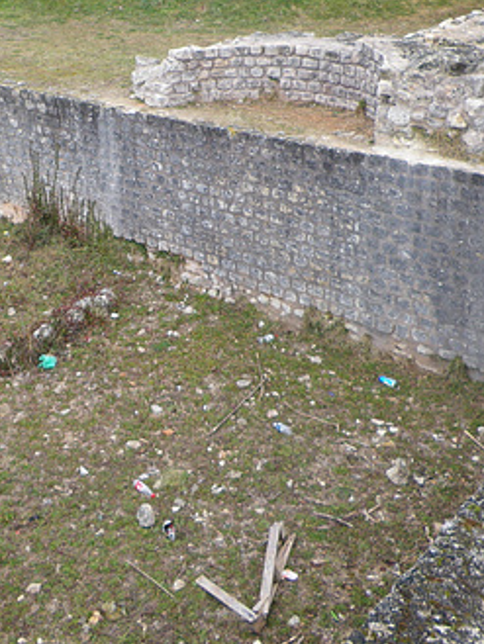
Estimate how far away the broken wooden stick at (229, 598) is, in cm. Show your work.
Opposite edges: (196, 579), (256, 621)
Real size ≈ 40.2 cm
Apparent size = √((256 − 196)² + (621 − 579)²) = 73 px
Focal length ≈ 860 px
Depth = focal length × real size ÷ apparent size = 860 × 40.2 ÷ 73 = 473.6 cm
